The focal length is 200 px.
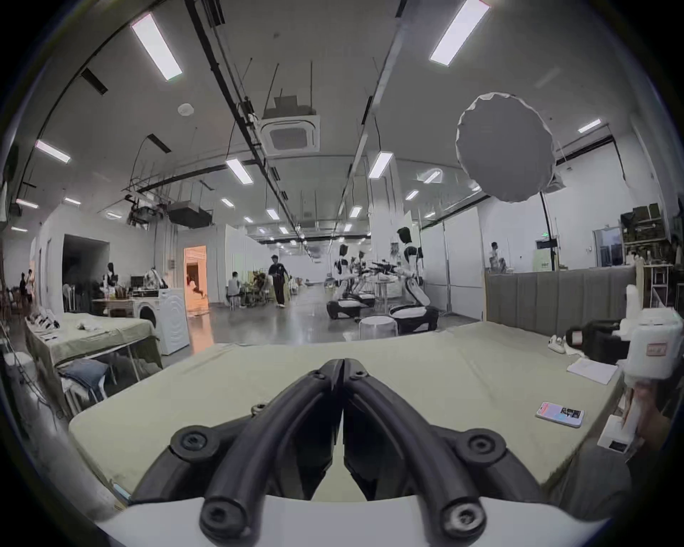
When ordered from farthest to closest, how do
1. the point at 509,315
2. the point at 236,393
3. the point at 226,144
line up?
the point at 226,144 → the point at 509,315 → the point at 236,393

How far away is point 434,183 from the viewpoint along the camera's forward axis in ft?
25.451

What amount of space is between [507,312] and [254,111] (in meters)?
6.251

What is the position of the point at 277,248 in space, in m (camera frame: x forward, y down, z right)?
(8.092, -1.092, -2.680)

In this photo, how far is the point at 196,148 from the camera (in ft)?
14.548

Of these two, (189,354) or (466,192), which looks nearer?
(189,354)

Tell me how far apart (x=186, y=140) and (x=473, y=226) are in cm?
751.0

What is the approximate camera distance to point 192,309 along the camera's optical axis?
5.816 m

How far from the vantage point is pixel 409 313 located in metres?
2.702

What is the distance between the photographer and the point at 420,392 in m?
0.559

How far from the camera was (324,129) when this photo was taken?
4.964 meters

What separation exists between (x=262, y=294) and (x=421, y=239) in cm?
553.1

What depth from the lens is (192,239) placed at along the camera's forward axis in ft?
20.970

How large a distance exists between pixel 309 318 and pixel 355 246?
4720mm

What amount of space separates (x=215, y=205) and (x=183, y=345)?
290.05 inches

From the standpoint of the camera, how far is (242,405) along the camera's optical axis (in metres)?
0.509

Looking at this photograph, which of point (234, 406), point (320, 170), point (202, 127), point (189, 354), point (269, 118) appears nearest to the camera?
point (234, 406)

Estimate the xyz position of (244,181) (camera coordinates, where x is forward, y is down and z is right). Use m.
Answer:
(4.350, -2.335, -2.434)

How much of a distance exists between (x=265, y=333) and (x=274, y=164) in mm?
6164

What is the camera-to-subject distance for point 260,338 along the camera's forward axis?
9.901 ft

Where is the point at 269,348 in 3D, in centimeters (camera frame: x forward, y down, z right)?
(110.2, 44.1, -43.4)

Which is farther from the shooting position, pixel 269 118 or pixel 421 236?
pixel 421 236

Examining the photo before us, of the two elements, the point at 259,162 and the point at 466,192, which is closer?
the point at 259,162
